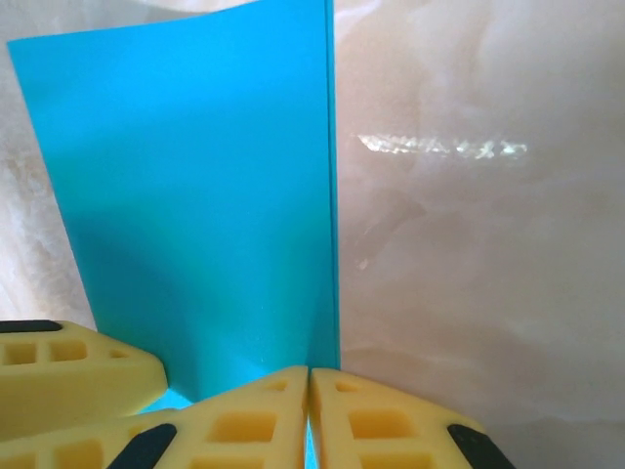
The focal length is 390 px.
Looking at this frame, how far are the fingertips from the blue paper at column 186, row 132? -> 6.9cm
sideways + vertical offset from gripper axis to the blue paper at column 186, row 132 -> 3.2cm to the left / 5.5cm up
